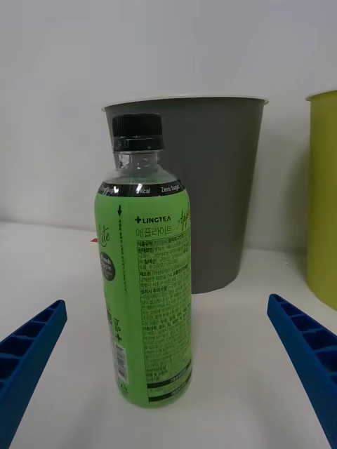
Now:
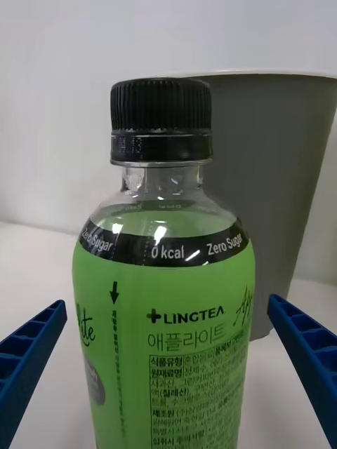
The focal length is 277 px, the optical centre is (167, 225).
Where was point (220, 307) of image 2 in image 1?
[168, 216]
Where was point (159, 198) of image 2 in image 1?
[138, 168]
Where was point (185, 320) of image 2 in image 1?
[152, 221]
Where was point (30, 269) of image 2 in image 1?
[30, 254]
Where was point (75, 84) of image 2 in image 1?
[63, 97]
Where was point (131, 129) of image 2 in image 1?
[123, 136]
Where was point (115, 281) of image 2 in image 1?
[120, 205]
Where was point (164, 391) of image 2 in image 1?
[145, 260]
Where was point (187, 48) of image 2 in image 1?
[156, 69]
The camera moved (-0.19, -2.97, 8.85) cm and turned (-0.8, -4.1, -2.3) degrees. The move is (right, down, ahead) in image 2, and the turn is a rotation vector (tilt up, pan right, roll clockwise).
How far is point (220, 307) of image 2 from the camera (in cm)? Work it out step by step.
Match in image 1: (168, 216)
Lens distortion: small
Without the rotation = (168, 216) rotated by (0.8, 4.1, 2.3) degrees = (188, 213)
Shift in y = 213 − 307 = -94 px
Pixels from centre = 213 − 225 = -12 px
Depth = (focal length × move down − pixels from centre × move ahead) ÷ shift = (277 × (-2.97) − (-12) × 8.85) ÷ (-94) = (-822.69 − (-106.2)) ÷ (-94) = -716.49 ÷ (-94) = 7.6 cm
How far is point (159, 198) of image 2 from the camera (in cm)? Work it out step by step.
Match in image 1: (138, 168)
Lens distortion: small
Without the rotation = (138, 168) rotated by (0.8, 4.1, 2.3) degrees = (160, 164)
Shift in y = 164 − 198 = -34 px
Pixels from centre = 164 − 225 = -61 px
Depth = (focal length × move down − pixels from centre × move ahead) ÷ shift = (277 × (-2.97) − (-61) × 8.85) ÷ (-34) = (-822.69 − (-539.85)) ÷ (-34) = -282.84 ÷ (-34) = 8.3 cm
